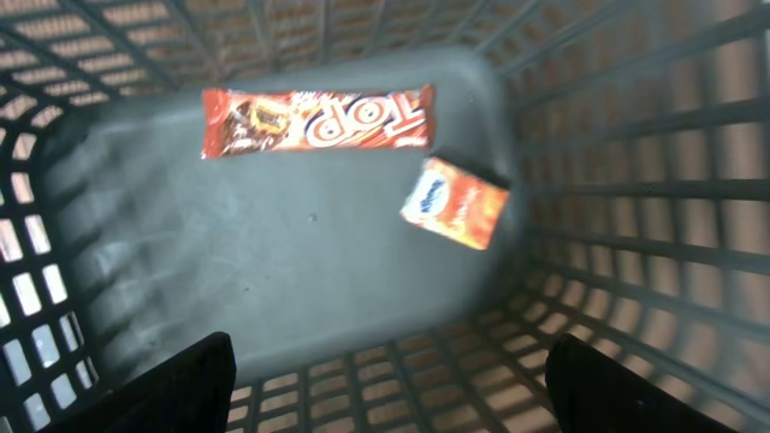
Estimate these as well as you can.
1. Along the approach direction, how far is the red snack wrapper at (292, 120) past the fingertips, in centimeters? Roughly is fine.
22
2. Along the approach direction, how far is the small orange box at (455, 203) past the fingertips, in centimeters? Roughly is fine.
21
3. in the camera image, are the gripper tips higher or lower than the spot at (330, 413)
higher
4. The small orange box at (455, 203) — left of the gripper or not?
no
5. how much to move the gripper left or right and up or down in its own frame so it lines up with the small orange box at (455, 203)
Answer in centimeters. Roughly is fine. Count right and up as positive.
[5, -5]
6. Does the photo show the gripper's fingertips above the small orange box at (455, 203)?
no
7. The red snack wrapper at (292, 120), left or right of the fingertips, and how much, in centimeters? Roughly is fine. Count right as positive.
-7
